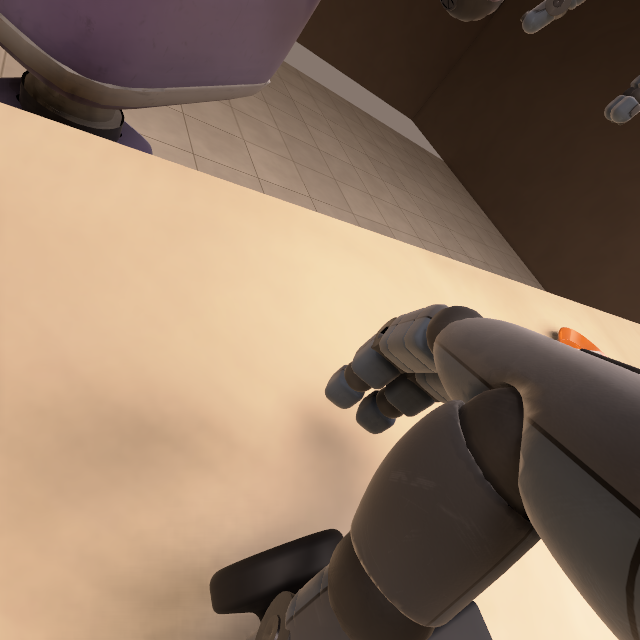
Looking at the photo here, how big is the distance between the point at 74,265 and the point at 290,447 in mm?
157

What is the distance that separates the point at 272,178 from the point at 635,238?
4172mm

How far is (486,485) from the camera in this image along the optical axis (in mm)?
62

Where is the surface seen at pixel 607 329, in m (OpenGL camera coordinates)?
(0.718, -0.024, -0.960)

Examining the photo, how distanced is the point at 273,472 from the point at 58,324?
0.131 metres

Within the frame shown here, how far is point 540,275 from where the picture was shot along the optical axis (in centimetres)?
493.6

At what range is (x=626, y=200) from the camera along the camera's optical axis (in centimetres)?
431.1

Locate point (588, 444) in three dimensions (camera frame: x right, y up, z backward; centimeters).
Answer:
(3.5, -1.6, -5.0)

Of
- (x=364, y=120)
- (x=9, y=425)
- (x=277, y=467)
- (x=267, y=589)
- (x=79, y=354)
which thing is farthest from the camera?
(x=364, y=120)

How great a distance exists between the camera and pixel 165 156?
189.7 cm

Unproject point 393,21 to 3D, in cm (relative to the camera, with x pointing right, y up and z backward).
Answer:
(103.4, 419.9, -540.5)

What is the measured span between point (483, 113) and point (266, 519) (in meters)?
6.884

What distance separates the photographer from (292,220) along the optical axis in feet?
1.241

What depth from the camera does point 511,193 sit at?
5.323m

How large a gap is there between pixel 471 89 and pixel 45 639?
730.9 cm

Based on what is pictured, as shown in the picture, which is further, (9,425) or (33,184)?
(33,184)

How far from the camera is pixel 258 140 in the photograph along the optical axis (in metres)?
2.631

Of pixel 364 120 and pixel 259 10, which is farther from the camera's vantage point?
pixel 364 120

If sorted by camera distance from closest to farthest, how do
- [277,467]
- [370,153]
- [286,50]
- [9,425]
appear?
[9,425] < [277,467] < [286,50] < [370,153]

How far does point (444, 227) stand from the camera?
396.7 centimetres

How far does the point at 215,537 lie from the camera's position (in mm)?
170

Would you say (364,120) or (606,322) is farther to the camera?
(364,120)

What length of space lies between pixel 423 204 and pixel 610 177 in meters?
2.356
